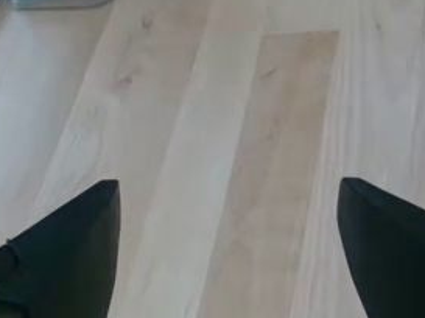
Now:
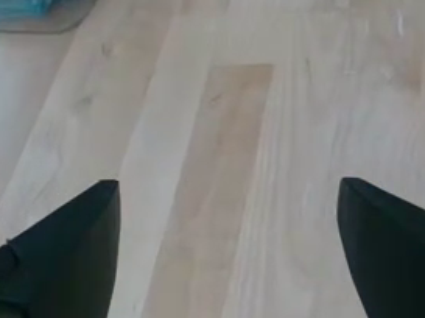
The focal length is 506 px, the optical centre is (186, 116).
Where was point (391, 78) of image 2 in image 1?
out of view
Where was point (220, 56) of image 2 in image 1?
[274, 25]
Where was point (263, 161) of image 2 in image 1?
[331, 144]
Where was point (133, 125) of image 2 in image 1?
[178, 106]
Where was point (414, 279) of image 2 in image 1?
on the gripper
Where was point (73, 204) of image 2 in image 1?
on the gripper
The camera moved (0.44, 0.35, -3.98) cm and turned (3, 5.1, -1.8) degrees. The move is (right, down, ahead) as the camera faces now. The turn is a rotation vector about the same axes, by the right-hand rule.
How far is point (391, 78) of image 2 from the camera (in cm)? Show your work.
Match in image 1: out of view, so can't triangulate
Depth ≈ 30.9 cm
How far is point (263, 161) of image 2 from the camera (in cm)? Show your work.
Match in image 1: (331, 144)
Lens distortion: small
Without the rotation = (331, 144) rotated by (-3, -5.1, 1.8) degrees = (283, 174)
Parallax in x = 283 - 263 = 20 px
Pixels from centre = 283 - 186 = 97 px
Depth = (focal length * move right - pixels from centre * move ahead) / parallax = (506 * 0.44 - 97 * (-3.98)) / 20 = (222.64 - (-386.06)) / 20 = 608.7 / 20 = 30.4 cm
